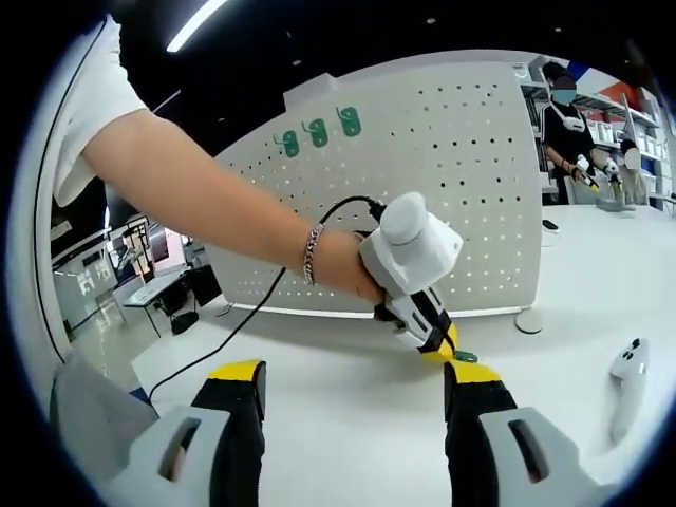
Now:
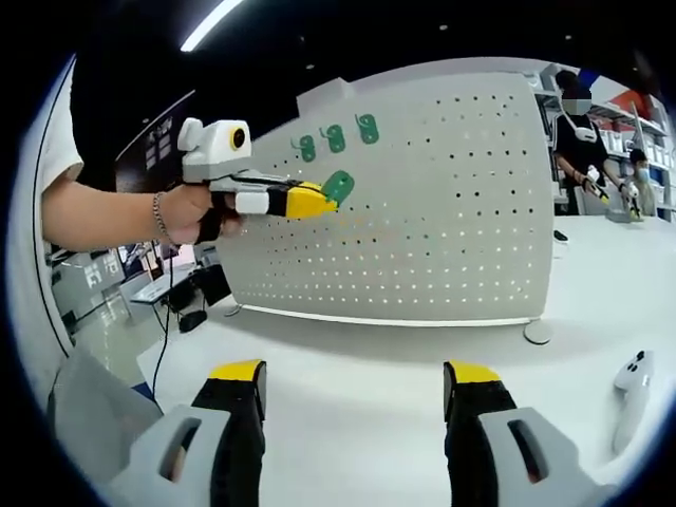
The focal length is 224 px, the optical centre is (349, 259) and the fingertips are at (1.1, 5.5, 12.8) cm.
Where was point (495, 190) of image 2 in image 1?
[481, 179]
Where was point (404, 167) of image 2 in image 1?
[387, 158]
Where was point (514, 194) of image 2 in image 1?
[500, 182]
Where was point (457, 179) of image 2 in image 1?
[442, 168]
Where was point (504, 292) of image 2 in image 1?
[493, 281]
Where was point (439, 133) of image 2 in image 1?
[423, 123]
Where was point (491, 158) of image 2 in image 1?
[476, 147]
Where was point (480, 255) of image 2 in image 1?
[467, 244]
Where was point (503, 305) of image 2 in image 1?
[492, 295]
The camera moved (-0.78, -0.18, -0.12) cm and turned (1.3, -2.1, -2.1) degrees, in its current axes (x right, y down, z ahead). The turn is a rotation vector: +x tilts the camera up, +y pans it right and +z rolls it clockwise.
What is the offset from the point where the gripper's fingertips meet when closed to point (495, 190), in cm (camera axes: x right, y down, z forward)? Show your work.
In image 1: (481, 179)
Lens distortion: too large to triangulate
Estimated depth ≈ 23.2 cm
Right of the camera ≈ 18.7 cm
Down from the camera ≈ -8.8 cm
Offset = (right, down, depth) - fingertips = (18.7, -8.8, 23.2) - (1.1, 5.5, 12.8) = (17.6, -14.3, 10.4) cm
Would closing now pinch that exact spot? no
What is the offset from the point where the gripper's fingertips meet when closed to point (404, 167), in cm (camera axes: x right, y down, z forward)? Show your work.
In image 1: (387, 158)
Lens distortion: small
Without the rotation = (387, 158) rotated by (-1.3, 2.1, 2.1) degrees = (399, 165)
Disparity in x = 399 - 404 = -5 px, too small to triangulate
Estimated depth ≈ 27.4 cm
Right of the camera ≈ 7.2 cm
Down from the camera ≈ -12.3 cm
Offset = (right, down, depth) - fingertips = (7.2, -12.3, 27.4) - (1.1, 5.5, 12.8) = (6.1, -17.8, 14.6) cm
Would closing now pinch that exact spot? no
